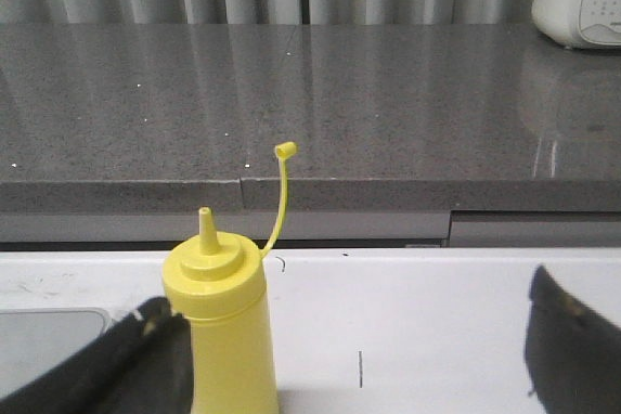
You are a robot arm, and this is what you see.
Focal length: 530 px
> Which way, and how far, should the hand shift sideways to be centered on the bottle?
Left 80 mm.
